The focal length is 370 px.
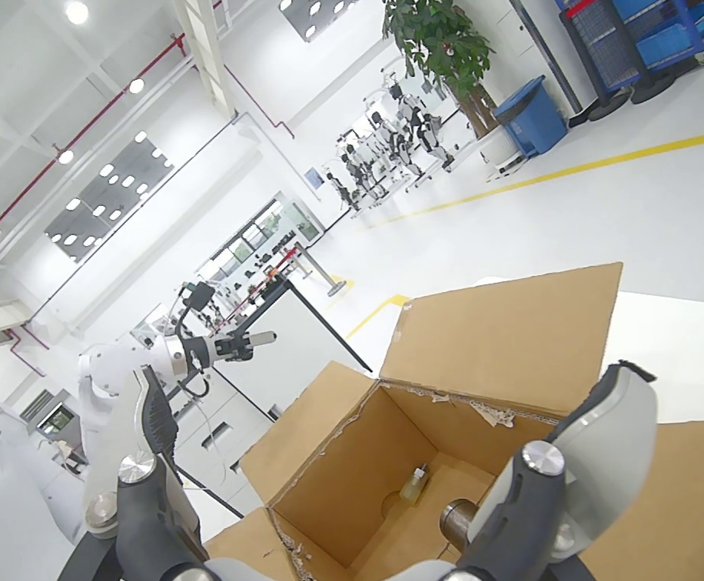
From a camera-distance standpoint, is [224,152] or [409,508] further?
[224,152]

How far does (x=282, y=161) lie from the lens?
603.7 centimetres

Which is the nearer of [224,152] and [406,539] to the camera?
[406,539]

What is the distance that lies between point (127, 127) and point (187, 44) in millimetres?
1532

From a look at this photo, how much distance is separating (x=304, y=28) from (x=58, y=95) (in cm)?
360.1

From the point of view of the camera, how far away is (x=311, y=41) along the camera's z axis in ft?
19.712

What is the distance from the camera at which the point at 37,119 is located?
458.1 cm

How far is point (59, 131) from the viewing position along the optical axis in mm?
5074

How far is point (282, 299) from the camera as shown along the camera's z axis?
3.549 feet

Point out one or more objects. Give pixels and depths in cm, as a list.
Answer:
- small pale bottle (413,486): 50.6 cm

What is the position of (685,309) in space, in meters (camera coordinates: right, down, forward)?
(0.416, 0.025, 0.465)

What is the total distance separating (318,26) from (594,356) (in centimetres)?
708.2

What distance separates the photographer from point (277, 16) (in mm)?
5893

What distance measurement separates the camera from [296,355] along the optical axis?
1129mm

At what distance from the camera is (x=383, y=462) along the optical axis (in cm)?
50.8

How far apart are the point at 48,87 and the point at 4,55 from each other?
0.707 metres

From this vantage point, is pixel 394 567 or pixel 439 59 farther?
pixel 439 59

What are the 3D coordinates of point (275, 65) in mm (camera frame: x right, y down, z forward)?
(-1157, -3437, 5969)
